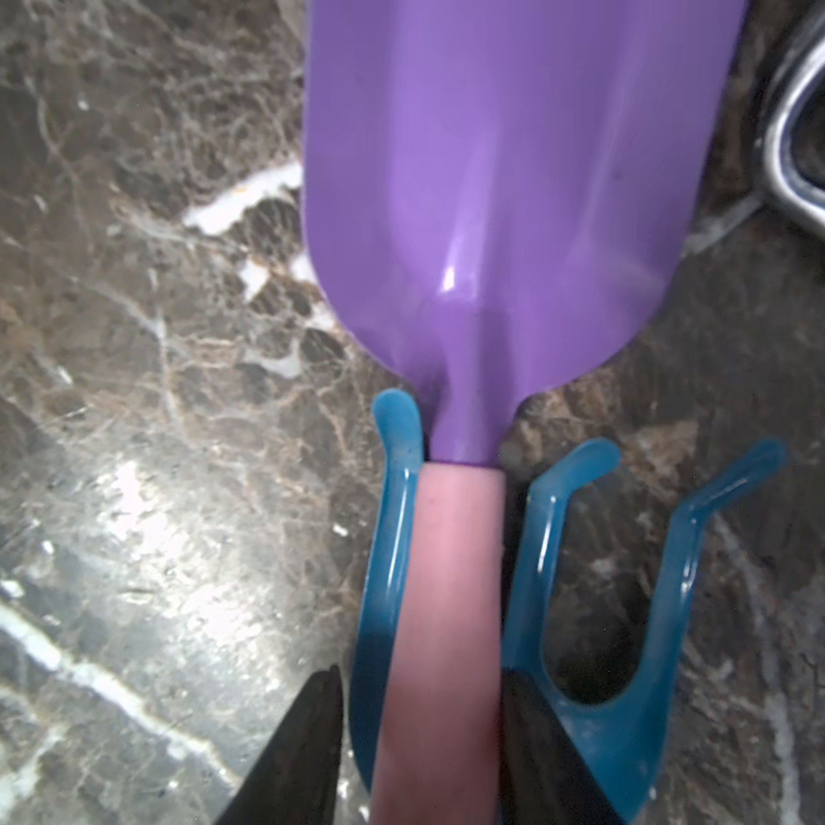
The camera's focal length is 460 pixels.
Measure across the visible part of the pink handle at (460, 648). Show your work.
Actual size ≈ 1.9 cm
Edge pixels: (394, 643), (499, 651)
Size in the image = √((499 - 394)² + (651 - 643)²) = 105 px
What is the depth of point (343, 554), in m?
0.10
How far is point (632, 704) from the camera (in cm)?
10.2
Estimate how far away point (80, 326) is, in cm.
9.5
